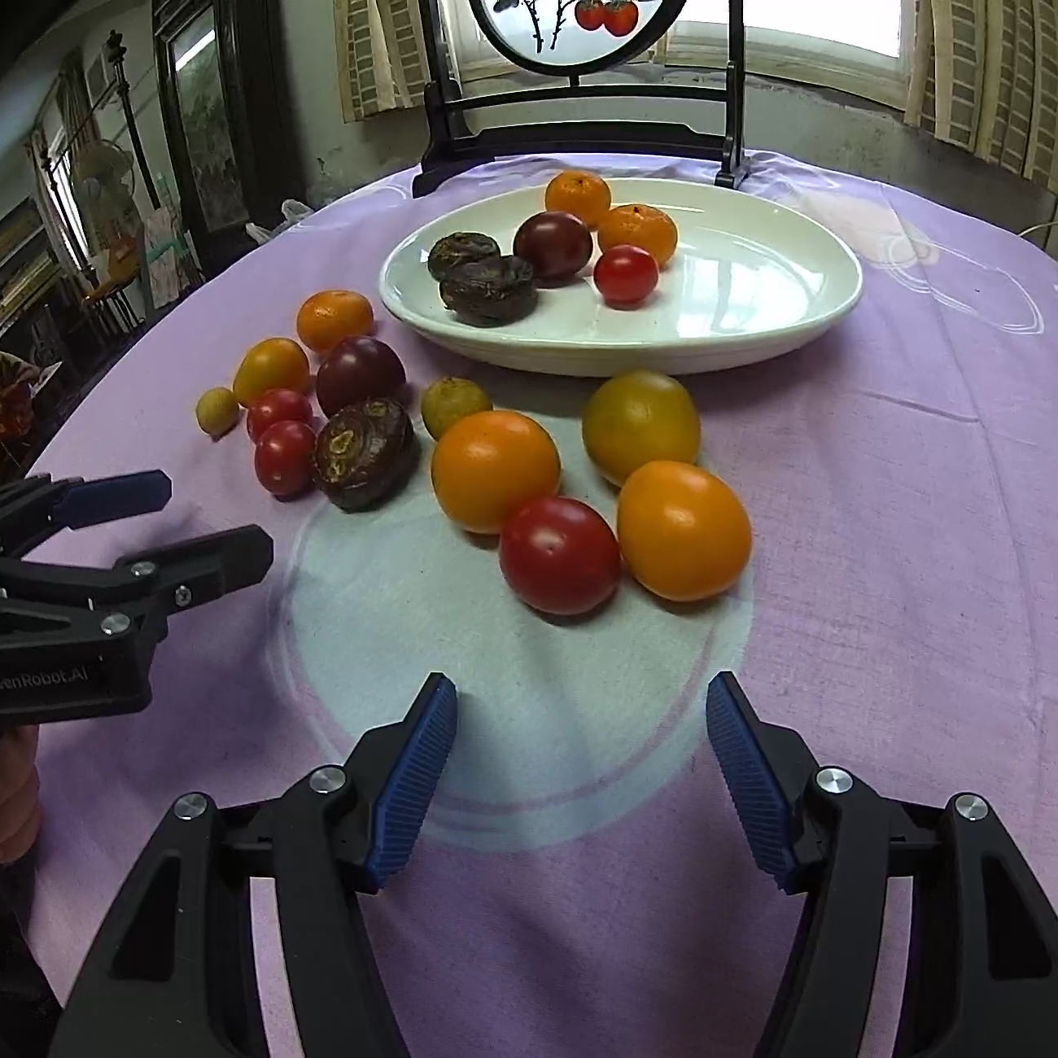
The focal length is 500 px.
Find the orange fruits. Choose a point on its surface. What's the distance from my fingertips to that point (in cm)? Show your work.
Where the fingertips would meet: at (587, 692), depth: about 12.9 cm
Orange fruits: at (683, 530), depth: about 12.1 cm
Ahead = object depth - fingertip depth = 12.1 - 12.9 = -0.8 cm
Right of the fingertips: about 2.3 cm
Down from the fingertips: about -4.2 cm
Straight-line distance = sqrt(ahead^2 + right^2 + down^2) = sqrt((-0.8)^2 + 2.3^2 + (-4.2)^2) = 4.9 cm
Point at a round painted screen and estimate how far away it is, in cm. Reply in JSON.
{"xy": [581, 123], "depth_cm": 39.4}
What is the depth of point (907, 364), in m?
0.203
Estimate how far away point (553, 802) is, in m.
0.110
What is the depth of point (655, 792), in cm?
11.0
